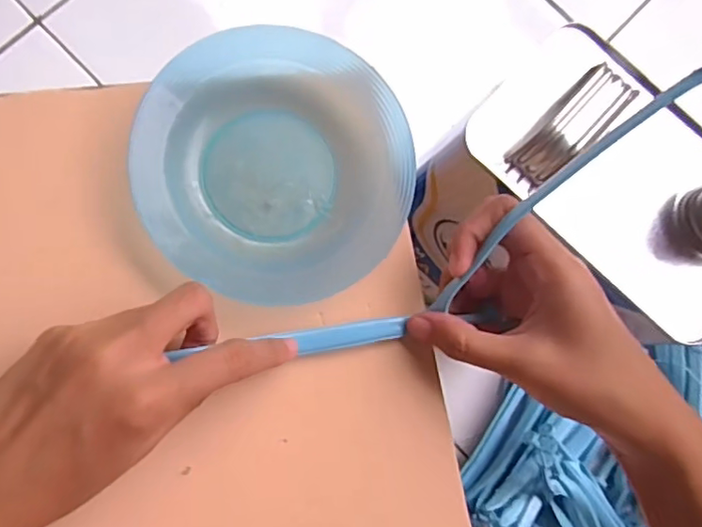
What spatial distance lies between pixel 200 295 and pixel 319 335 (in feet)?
0.215

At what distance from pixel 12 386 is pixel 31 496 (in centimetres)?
4.1

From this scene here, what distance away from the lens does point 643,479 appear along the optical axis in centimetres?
27.2

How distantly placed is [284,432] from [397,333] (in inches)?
2.80

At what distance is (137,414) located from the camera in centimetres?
19.7

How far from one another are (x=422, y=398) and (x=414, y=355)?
0.067 ft

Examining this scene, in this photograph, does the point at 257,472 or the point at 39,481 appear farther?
the point at 257,472

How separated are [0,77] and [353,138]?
391mm

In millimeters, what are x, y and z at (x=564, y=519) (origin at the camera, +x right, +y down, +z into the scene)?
(171, 212, 517)

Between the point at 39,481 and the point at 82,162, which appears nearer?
the point at 39,481

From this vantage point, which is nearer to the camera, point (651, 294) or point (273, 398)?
point (273, 398)

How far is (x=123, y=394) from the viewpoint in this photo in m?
0.196

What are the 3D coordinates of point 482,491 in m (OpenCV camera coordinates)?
(0.106, 0.194, 0.518)

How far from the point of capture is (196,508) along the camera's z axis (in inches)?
10.01

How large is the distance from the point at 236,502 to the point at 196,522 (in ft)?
0.066

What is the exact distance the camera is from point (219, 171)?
27.9 centimetres

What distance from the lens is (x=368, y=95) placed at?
0.280 metres

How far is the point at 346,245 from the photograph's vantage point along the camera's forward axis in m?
0.272

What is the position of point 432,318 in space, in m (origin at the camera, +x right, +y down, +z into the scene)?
(0.035, 0.025, 0.275)

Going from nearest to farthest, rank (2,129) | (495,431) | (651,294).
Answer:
(2,129), (495,431), (651,294)

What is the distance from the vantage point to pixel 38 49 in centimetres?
49.1

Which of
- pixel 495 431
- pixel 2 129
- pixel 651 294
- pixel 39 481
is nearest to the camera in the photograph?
pixel 39 481

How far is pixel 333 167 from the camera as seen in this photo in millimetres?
287
